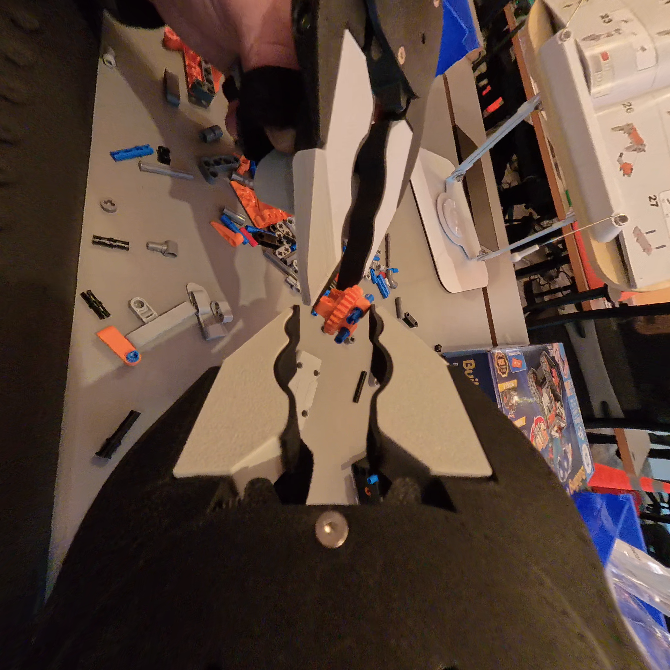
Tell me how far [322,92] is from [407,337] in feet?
0.303

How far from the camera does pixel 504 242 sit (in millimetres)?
594

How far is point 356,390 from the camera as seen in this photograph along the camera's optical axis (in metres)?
0.253

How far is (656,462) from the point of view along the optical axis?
169.44 inches

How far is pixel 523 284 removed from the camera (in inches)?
116.02

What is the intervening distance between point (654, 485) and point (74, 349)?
136.27 inches

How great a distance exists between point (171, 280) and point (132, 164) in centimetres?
7.6

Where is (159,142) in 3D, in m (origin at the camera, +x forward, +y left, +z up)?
(0.189, 0.118, 0.129)

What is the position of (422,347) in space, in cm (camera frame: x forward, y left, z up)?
(10.2, -3.2, -0.5)

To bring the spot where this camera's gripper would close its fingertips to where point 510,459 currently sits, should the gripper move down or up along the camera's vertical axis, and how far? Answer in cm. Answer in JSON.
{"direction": "down", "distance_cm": 4.4}

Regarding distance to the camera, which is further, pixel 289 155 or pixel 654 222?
pixel 654 222

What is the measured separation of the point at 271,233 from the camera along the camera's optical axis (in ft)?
0.742

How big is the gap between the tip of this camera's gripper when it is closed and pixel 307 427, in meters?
0.109

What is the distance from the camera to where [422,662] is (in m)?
0.037

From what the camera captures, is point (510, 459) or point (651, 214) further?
point (651, 214)

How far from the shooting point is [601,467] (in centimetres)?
249.8

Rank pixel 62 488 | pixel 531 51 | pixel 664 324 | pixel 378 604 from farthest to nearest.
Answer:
pixel 664 324 → pixel 531 51 → pixel 62 488 → pixel 378 604

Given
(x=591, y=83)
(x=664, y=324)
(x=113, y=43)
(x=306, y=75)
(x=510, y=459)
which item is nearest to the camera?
(x=510, y=459)

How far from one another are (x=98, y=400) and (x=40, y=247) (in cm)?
7.6

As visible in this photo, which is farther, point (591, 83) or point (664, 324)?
point (664, 324)

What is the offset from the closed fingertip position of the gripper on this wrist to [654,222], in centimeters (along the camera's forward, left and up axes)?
(12.7, -31.7, 9.7)

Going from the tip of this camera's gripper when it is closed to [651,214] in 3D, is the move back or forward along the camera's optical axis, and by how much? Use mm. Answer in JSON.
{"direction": "forward", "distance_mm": 127}

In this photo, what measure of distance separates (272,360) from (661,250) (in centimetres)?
40.4

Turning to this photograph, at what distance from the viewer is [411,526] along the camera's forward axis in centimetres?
5.0

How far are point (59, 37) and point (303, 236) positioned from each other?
0.177 meters

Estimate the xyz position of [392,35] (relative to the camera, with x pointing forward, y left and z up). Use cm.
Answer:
(11.4, -2.3, 12.2)

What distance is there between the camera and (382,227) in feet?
0.510
